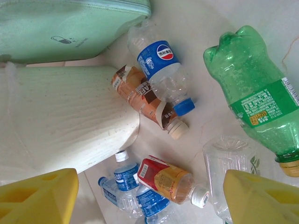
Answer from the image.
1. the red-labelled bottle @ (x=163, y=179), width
0.056 metres
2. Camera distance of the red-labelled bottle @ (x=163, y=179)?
0.321 metres
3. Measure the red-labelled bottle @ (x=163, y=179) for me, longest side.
0.133 metres
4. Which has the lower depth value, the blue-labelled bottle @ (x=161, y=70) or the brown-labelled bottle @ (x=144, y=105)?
The blue-labelled bottle
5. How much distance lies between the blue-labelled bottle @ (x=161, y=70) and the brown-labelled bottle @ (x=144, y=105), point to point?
0.075 metres
